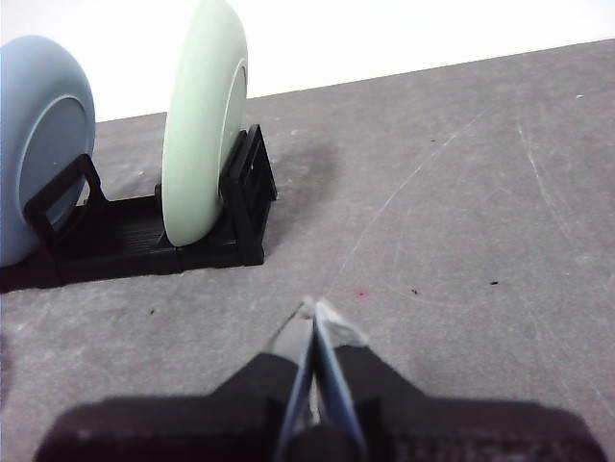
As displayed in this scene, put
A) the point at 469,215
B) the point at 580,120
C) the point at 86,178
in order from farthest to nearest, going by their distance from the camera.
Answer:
the point at 580,120 → the point at 86,178 → the point at 469,215

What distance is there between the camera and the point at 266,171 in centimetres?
42.7

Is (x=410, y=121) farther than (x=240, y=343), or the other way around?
(x=410, y=121)

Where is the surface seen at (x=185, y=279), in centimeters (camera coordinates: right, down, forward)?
(-10.8, 4.2, 36.2)

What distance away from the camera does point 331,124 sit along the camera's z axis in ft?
1.95

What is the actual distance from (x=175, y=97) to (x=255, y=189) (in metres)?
0.12

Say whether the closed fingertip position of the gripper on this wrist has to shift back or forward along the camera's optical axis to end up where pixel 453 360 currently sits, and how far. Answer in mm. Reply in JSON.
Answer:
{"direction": "forward", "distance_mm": 119}

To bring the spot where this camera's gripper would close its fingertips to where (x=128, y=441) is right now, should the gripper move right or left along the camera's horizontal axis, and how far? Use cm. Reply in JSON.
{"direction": "left", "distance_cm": 2.2}

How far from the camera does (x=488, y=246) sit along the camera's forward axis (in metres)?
0.33

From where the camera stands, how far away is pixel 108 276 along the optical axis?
0.38m

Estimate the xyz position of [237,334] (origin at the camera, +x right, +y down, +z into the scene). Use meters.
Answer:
(-0.054, 0.072, 0.300)

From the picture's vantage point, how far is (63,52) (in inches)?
14.44

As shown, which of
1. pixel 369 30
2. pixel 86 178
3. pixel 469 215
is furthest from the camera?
pixel 369 30

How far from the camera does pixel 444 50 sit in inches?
27.93

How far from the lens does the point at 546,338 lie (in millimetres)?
254

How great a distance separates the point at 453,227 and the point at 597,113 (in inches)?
10.43

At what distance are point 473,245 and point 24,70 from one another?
13.90 inches

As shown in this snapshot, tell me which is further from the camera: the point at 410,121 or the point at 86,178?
the point at 410,121

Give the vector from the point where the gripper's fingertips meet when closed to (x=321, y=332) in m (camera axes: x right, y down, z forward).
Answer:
(0.002, 0.000, -0.026)

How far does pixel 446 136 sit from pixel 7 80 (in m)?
0.42

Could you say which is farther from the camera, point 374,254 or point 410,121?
point 410,121

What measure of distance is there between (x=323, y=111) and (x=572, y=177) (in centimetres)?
35.9

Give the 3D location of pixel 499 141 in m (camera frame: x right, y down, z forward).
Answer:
(0.197, -0.095, 0.466)

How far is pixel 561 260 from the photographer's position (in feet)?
0.99

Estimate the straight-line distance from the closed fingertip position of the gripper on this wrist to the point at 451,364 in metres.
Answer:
0.15

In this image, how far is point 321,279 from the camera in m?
0.33

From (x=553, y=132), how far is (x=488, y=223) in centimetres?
18.4
